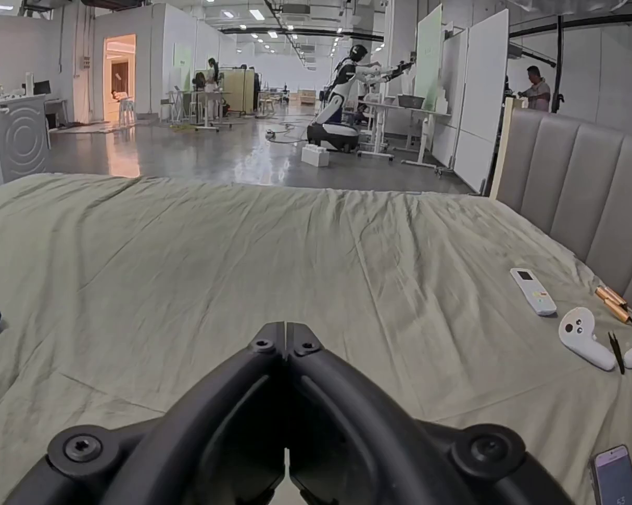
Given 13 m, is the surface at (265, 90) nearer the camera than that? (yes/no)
Yes.
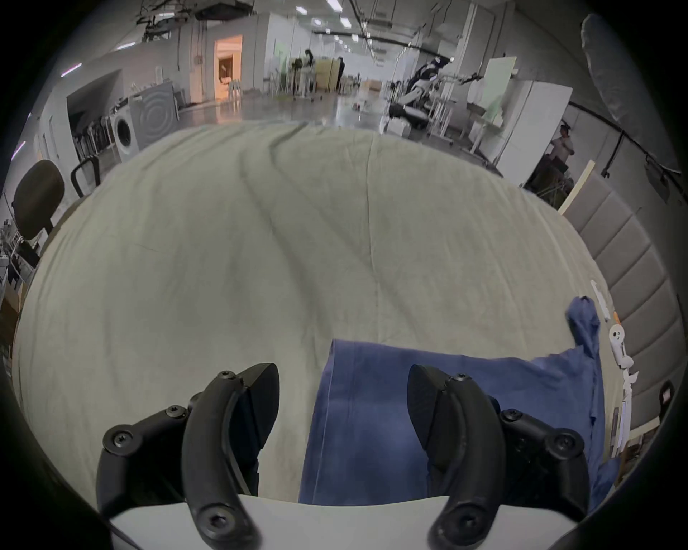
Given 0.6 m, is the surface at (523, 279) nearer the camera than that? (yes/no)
Yes.
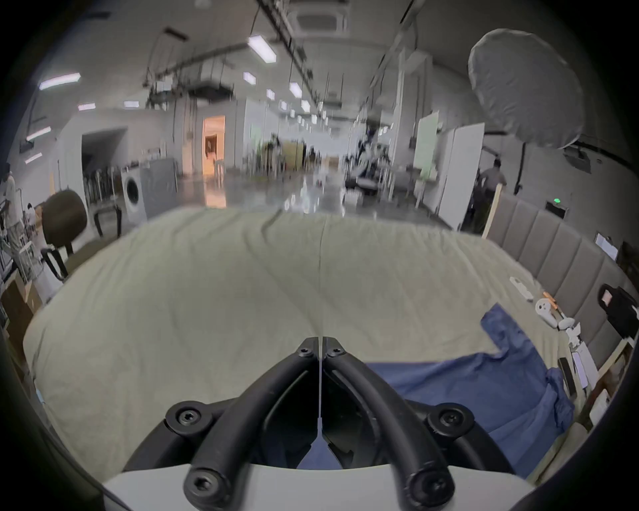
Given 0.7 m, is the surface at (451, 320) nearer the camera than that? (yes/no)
Yes.
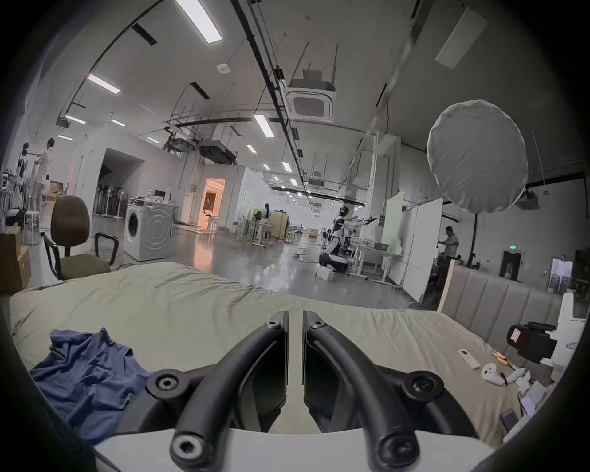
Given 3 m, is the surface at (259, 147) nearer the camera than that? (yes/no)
No.
